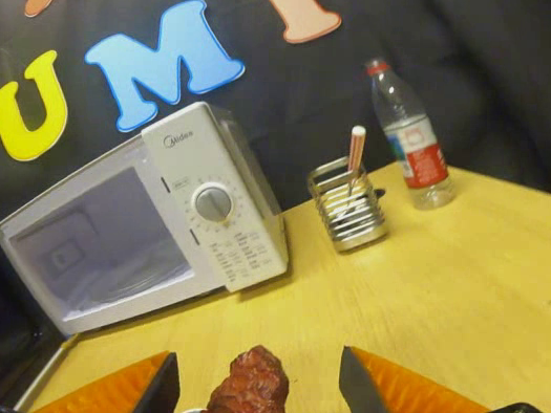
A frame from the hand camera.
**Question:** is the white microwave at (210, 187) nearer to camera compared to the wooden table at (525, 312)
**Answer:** no

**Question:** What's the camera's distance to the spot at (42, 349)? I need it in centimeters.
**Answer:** approximately 38.3 centimetres

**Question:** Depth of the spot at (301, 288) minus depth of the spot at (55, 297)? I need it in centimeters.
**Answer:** approximately -5.8 centimetres

